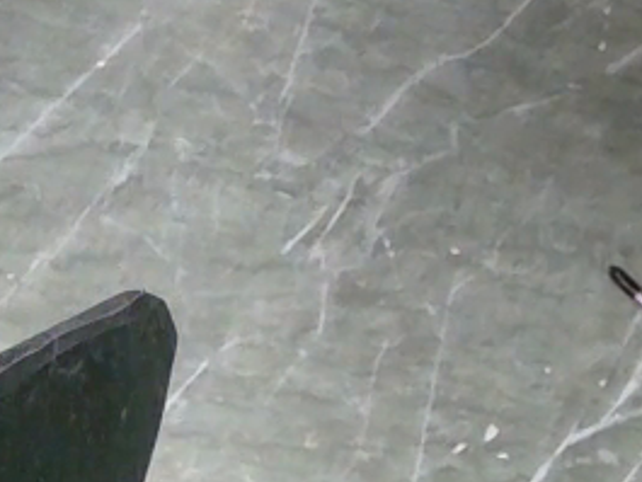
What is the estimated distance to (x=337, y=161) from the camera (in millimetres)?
411

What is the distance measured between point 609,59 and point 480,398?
0.15 m

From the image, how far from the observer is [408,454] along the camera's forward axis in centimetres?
40.3

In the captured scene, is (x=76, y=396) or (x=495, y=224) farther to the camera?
(x=495, y=224)

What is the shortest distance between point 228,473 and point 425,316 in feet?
0.30

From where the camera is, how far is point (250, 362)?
404 millimetres

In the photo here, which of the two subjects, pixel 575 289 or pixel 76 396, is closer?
pixel 76 396

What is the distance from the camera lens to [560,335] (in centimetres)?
40.7

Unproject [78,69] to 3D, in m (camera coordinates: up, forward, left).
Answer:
(0.065, 0.412, 0.088)

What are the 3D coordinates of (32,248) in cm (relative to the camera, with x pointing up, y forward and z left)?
(-0.2, 40.7, 10.3)

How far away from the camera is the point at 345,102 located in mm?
413

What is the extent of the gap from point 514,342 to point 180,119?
0.507ft

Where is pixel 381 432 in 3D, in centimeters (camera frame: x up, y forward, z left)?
(-7.3, 40.3, -2.5)

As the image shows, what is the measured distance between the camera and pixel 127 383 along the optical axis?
0.14 meters

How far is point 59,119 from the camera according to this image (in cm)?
41.1

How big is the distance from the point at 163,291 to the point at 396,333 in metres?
0.09

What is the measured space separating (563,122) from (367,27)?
8.7 centimetres

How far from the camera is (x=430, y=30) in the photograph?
41.6 cm

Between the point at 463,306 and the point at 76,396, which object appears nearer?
the point at 76,396

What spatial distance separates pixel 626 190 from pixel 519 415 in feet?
0.33

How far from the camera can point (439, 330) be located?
407 millimetres
